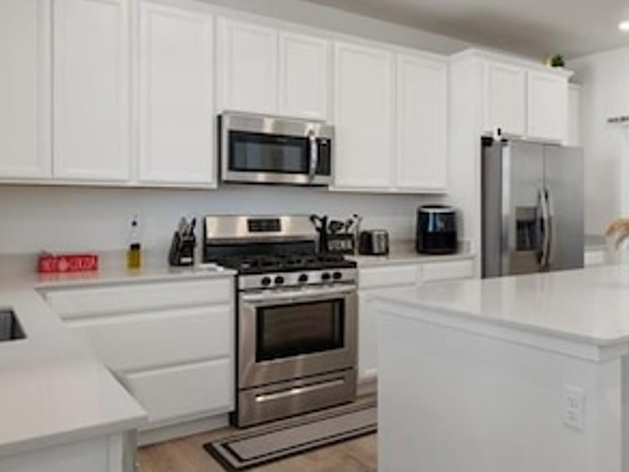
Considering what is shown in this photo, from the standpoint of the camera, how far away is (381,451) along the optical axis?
8.27 feet

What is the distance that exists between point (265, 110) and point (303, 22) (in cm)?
98

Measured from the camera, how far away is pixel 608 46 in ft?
16.5

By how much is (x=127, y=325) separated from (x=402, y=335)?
1.55 m

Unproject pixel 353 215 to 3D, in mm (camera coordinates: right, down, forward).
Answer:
(333, -161, 4577)

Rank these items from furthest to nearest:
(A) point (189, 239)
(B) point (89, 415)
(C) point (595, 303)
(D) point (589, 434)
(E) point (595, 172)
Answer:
(E) point (595, 172)
(A) point (189, 239)
(C) point (595, 303)
(D) point (589, 434)
(B) point (89, 415)

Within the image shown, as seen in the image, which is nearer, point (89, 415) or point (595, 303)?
point (89, 415)

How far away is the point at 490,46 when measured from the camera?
534 cm

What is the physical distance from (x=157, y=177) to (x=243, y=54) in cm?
92

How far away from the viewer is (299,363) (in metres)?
3.67

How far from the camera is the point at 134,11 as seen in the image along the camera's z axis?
3543mm

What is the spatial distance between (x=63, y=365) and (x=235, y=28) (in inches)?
110

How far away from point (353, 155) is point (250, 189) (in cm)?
74

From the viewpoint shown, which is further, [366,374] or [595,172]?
[595,172]

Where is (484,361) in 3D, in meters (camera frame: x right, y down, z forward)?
(0.59, 0.44, 1.97)

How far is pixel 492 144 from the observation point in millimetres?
4445

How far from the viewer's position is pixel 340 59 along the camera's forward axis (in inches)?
162

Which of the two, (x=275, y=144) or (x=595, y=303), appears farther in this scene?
(x=275, y=144)

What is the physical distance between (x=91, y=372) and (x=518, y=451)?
4.16ft

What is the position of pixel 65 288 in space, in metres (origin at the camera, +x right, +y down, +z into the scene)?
(-1.13, 0.24, 3.14)

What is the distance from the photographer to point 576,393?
1.60 meters

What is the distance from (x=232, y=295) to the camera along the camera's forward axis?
3522 millimetres

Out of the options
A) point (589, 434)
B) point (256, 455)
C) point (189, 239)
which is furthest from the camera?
point (189, 239)
